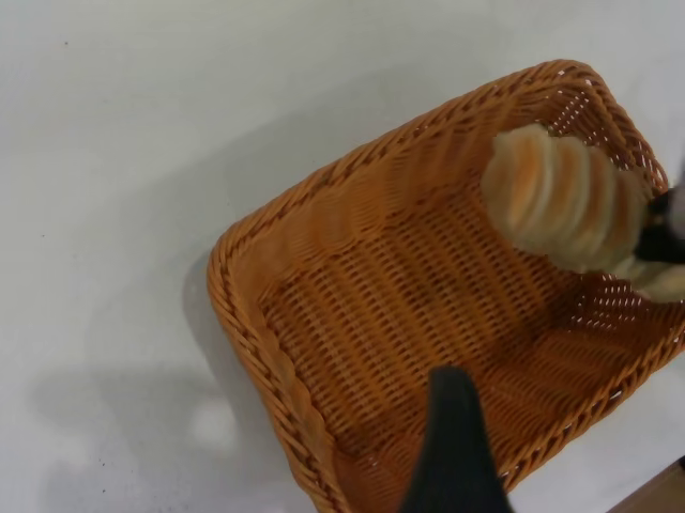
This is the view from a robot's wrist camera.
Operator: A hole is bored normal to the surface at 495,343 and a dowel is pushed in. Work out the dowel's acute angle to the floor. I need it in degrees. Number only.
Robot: 87
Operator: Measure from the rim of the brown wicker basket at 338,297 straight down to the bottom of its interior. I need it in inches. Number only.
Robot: 3
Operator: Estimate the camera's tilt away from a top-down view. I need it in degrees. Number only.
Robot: 20
